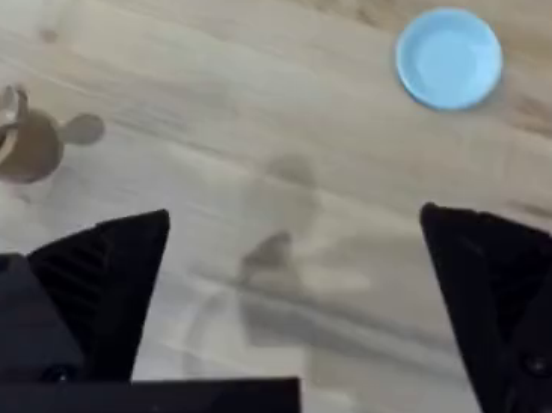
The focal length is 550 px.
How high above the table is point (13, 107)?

Its height is 5.5 centimetres.

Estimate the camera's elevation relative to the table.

It's 41.5 centimetres up.

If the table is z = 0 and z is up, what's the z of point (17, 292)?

Its height is 28.8 centimetres.

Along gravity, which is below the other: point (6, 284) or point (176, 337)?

It's point (176, 337).

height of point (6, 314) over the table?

Its height is 29.4 centimetres.

